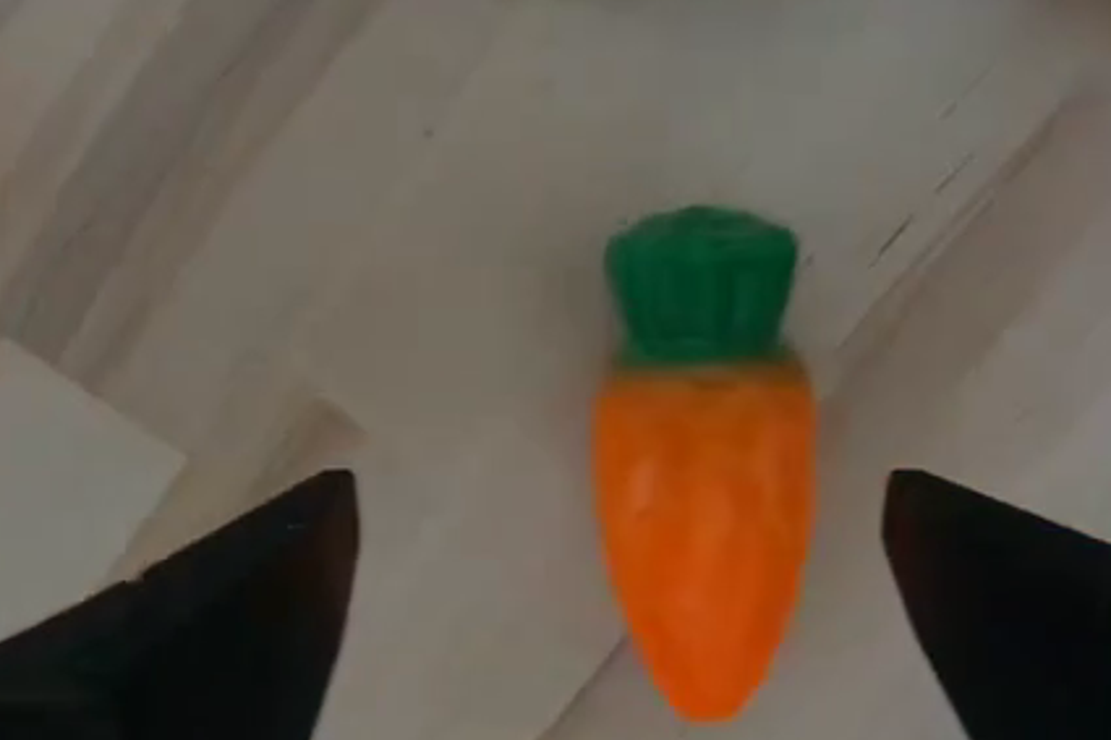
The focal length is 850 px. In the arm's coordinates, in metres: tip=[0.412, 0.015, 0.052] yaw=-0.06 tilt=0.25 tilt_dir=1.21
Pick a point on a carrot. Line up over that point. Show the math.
Carrot: pixel (704, 403)
Spot straight below the gripper: (593, 455)
Offset right in the image ≈ 0.017 m
Offset up in the image ≈ 0.010 m
Image right, in the arm's axes = (cos(yaw), sin(yaw)) = (cos(-0.06), sin(-0.06)) = (0.998, -0.060)
Image up, in the arm's axes = (-sin(yaw), cos(yaw)) = (0.060, 0.998)
Move = offset right × image right + offset up × image up = 0.017 × (0.998, -0.060) + 0.010 × (0.060, 0.998) = (0.018, 0.009) m
Target = tip + move = (0.412, 0.015) + (0.018, 0.009) = (0.430, 0.024) m
Length of the move = √(0.018² + 0.009²) = 0.02012 m
Lined up already (within 0.02 m)? 0.02012 ≥ 0.02, so no
